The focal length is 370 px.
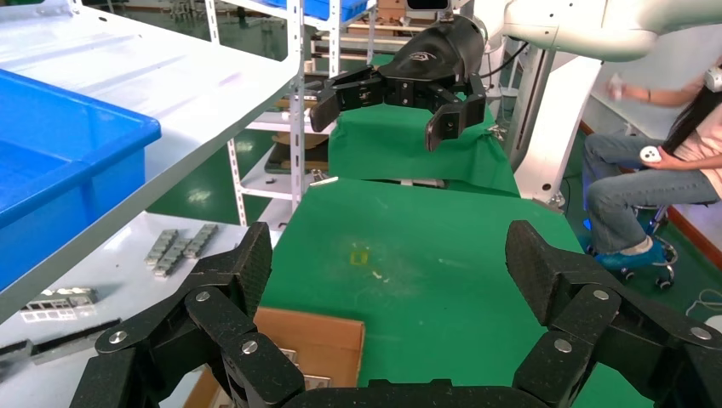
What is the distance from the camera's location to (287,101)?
172.1cm

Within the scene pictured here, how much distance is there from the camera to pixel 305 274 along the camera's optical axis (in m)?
0.671

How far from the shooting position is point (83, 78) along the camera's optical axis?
56.8 cm

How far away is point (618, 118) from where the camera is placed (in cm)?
331.7

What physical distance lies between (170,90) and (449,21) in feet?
1.469

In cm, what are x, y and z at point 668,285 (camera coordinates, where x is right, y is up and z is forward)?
(167.1, -41.9, 199.8)

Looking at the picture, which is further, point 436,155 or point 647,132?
point 647,132

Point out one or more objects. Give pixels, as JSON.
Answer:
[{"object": "seated person", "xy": [656, 170]}]

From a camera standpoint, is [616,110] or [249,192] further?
[616,110]

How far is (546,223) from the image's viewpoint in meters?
0.839

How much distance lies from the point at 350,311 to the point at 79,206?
1.359 feet

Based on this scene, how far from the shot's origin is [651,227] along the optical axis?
6.621 ft

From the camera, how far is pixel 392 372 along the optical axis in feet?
1.697

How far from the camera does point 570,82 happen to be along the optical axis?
1.705 metres

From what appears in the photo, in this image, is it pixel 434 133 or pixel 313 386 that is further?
pixel 313 386

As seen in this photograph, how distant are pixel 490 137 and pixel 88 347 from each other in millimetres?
1324

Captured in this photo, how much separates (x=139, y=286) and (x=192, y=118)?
1.427 ft

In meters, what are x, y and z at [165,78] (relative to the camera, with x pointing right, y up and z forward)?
(-0.337, 0.224, 0.632)
